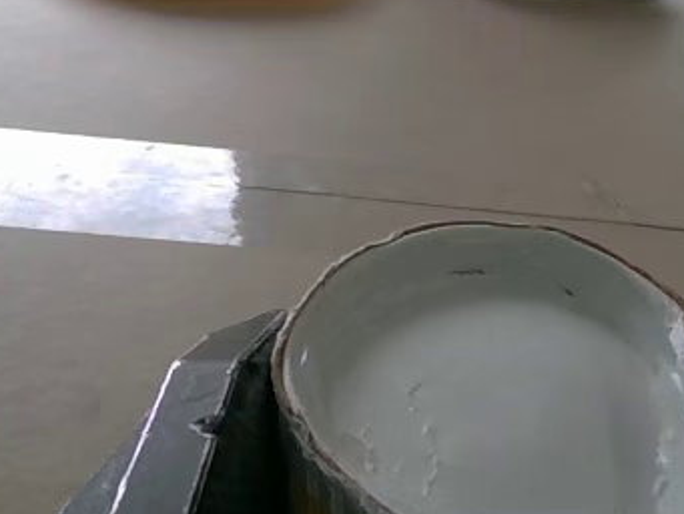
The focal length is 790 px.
How far back from the lens is the spot at (464, 498), in mm?
77

the camera and the spot at (275, 219) less than 500 mm apart? Answer yes or no.
Yes.

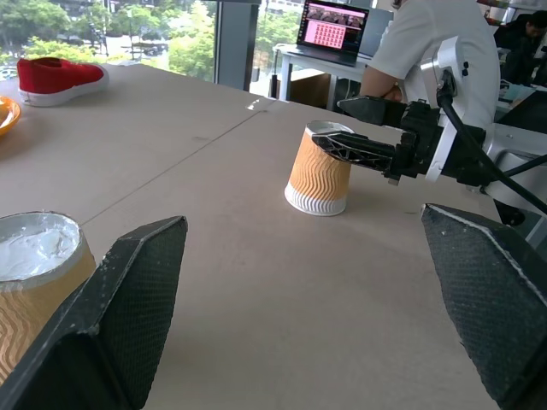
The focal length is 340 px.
How far back from the lens is the spot at (493, 295), in mm?
70

the camera and the spot at (327, 276) less than 470 mm apart? Answer yes or no.
Yes.

